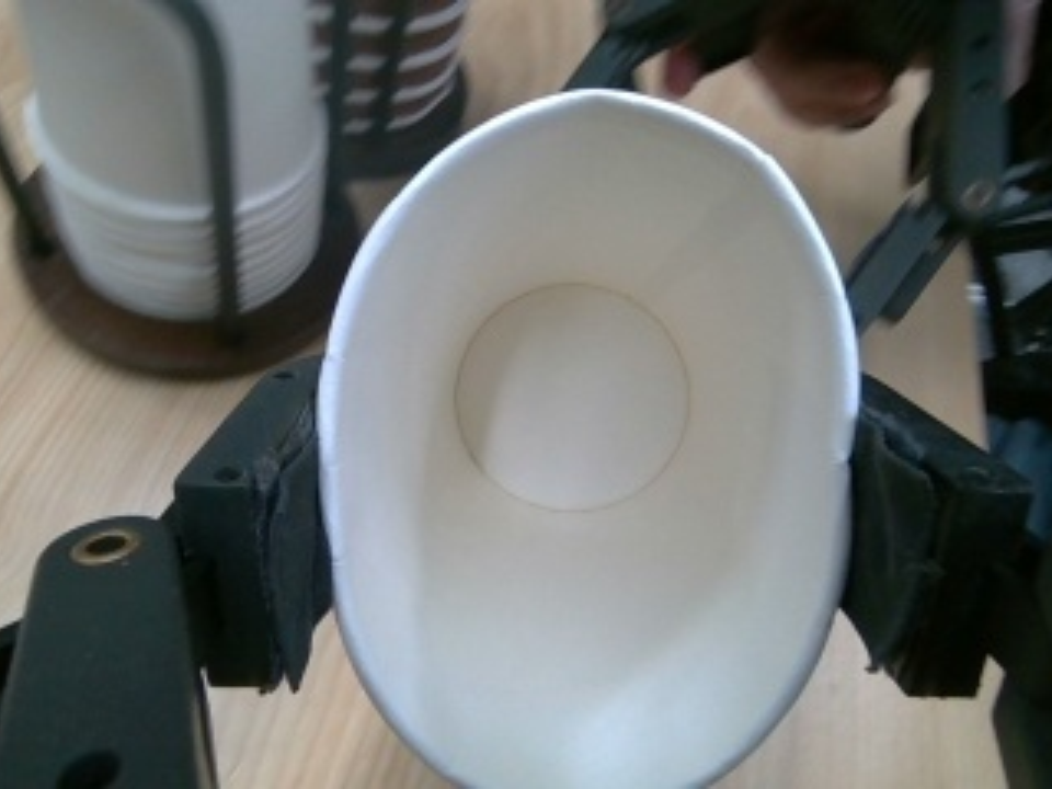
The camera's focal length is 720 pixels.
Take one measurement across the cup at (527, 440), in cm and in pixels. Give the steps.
Real span ≈ 6.3 cm
Opposite edges: (320, 440), (846, 440)
Span in the image = 846 − 320 = 526 px
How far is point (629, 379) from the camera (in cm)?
15.3
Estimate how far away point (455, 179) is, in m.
0.086
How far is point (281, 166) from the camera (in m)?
0.187
